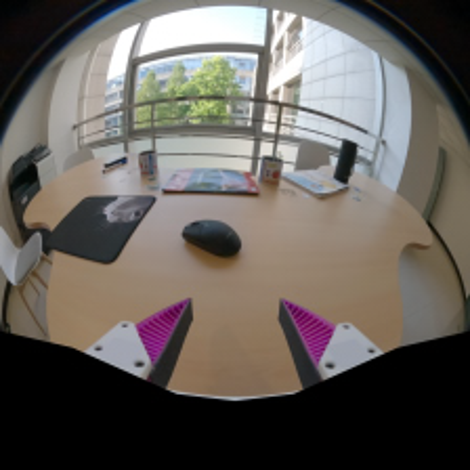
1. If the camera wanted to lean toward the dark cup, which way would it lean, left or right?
Right.
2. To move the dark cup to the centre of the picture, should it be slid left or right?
Left.
